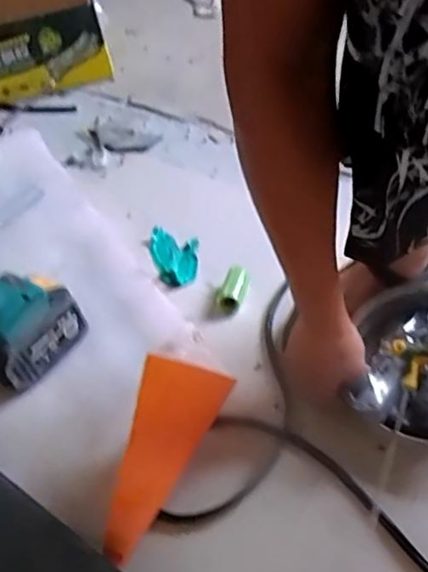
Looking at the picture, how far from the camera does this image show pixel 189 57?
4.085 ft

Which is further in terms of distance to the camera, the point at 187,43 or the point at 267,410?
the point at 187,43

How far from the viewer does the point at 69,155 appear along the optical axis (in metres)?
1.048

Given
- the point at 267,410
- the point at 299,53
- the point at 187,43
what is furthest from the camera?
the point at 187,43

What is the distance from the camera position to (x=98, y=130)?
3.608ft

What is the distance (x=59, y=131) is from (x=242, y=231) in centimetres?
39.5

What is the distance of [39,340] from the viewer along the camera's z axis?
26.21 inches

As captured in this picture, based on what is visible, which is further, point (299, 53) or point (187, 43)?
point (187, 43)

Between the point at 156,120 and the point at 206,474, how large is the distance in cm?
72.1

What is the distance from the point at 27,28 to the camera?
1148 millimetres

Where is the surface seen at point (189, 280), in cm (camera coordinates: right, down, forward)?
(-2.9, -0.2, 77.4)

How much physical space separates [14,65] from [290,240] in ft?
3.015

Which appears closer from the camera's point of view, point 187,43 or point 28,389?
point 28,389

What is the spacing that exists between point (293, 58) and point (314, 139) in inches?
2.62

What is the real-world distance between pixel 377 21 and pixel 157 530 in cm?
44.9

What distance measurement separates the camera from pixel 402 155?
0.335 metres

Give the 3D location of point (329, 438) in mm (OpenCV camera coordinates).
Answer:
(116, 155, 550)

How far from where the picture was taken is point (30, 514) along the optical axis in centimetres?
50.4

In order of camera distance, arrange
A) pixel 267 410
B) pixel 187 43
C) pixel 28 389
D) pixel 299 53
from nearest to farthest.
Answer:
1. pixel 299 53
2. pixel 267 410
3. pixel 28 389
4. pixel 187 43

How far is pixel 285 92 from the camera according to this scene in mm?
364

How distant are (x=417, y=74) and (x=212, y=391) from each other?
14.04 inches

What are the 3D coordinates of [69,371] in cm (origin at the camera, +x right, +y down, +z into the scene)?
(-16.7, 10.5, 68.6)

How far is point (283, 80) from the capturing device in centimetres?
35.8
